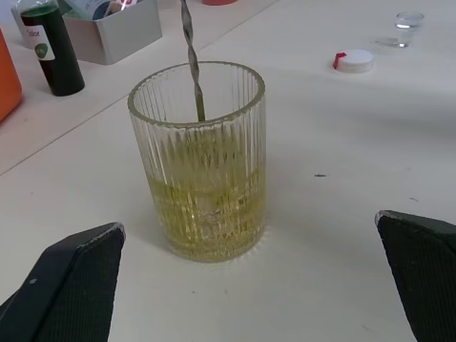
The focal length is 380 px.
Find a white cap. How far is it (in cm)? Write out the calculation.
Position in the image: (355, 60)
Edge pixels: (334, 60), (373, 60)
Apparent span = 373 − 334 = 39 px
Actual span ≈ 3.9 cm
Depth = focal length × actual span / apparent span = 380 × 3.9 / 39 = 38.0 cm
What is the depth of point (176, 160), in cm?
18.0
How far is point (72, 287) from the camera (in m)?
0.07
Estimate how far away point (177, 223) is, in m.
0.21
